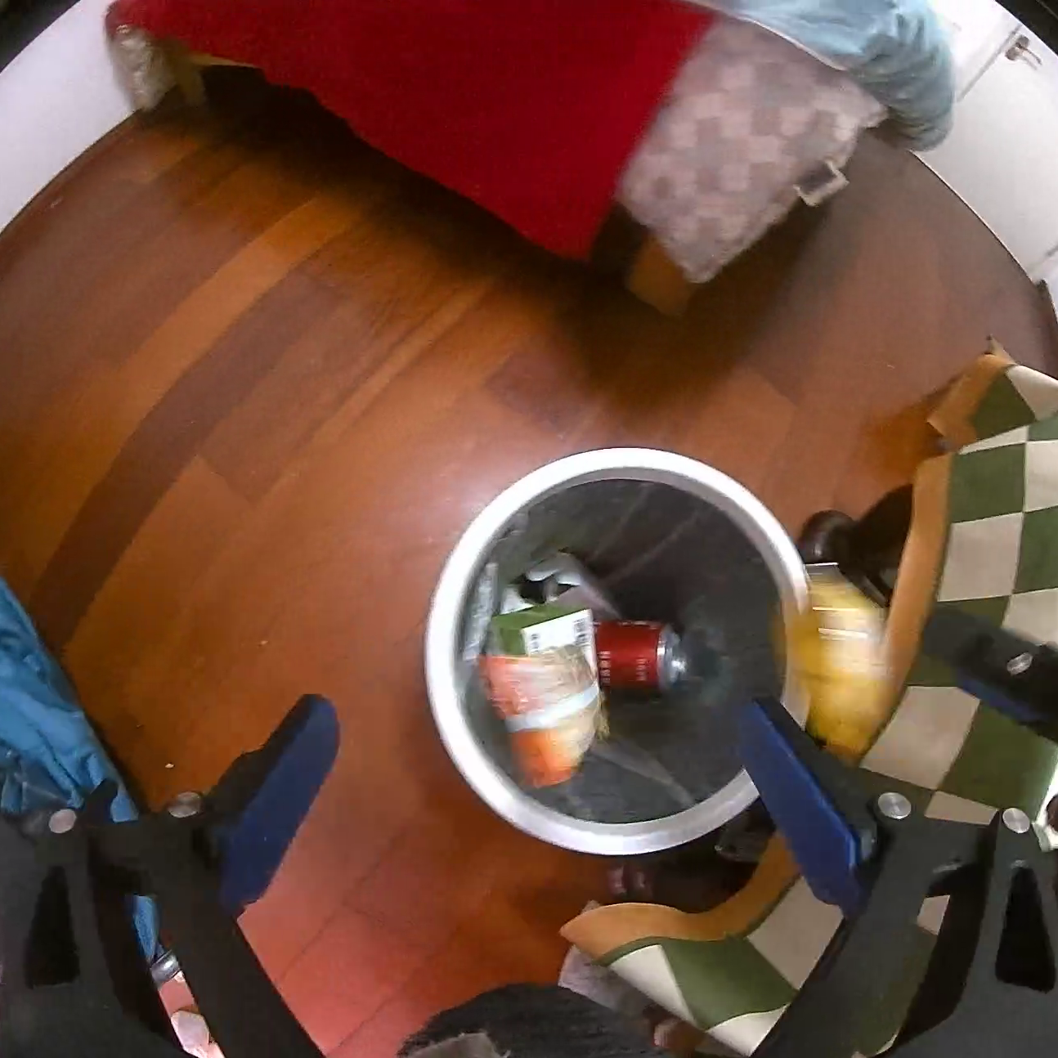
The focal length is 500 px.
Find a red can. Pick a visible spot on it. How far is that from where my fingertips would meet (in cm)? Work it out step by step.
Where the fingertips would meet: pixel (535, 684), depth ≈ 13.1 cm
Red can: pixel (638, 655), depth ≈ 42.6 cm
Forward = object depth - fingertip depth = 42.6 - 13.1 = 29.5 cm
Right of the fingertips ≈ 8.9 cm
Down from the fingertips ≈ 5.3 cm
Total distance = √(forward² + right² + down²) = √(29.5² + 8.9² + 5.3²) = 31.3 cm
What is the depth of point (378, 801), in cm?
49.0
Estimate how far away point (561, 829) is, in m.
0.261
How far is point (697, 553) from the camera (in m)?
0.379
